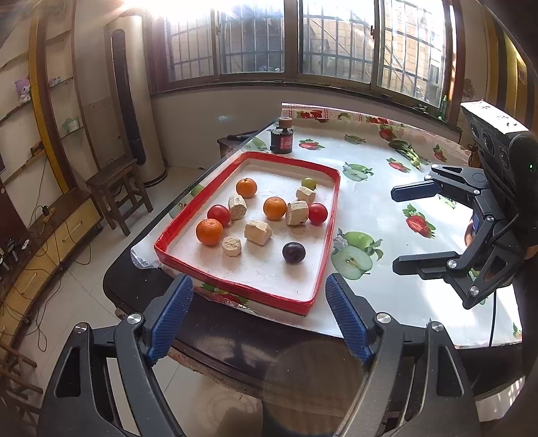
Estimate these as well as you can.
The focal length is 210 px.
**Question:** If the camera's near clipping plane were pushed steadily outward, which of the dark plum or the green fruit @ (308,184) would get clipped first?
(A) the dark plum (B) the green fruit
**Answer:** (A) the dark plum

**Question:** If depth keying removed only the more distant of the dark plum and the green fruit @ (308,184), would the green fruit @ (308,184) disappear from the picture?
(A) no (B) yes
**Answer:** (B) yes

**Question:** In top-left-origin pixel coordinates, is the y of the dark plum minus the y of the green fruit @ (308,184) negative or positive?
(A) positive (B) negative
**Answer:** (A) positive

